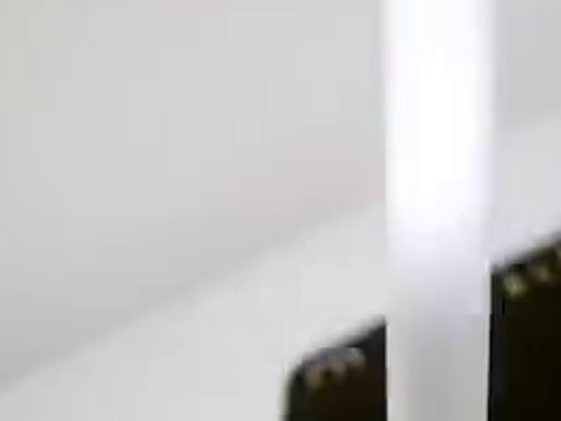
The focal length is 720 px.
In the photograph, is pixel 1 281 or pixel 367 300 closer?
pixel 367 300

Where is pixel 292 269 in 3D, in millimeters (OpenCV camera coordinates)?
(6, 32, 406)

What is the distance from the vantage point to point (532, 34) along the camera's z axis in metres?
0.388

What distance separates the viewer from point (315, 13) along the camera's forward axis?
38.4 centimetres

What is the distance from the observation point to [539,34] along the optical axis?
38.8cm

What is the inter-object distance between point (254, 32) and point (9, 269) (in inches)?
8.58

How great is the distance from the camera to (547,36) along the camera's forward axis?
38.7 centimetres

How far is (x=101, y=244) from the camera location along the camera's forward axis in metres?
0.457

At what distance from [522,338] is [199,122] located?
22.4 cm

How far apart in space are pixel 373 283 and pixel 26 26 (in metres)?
0.220

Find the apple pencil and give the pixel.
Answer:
(438,336)

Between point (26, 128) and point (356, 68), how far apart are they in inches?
7.31

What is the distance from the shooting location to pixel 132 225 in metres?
0.449

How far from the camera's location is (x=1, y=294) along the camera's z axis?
0.481m

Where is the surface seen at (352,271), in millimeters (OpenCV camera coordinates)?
(37, 31, 371)

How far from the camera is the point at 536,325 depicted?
263 millimetres
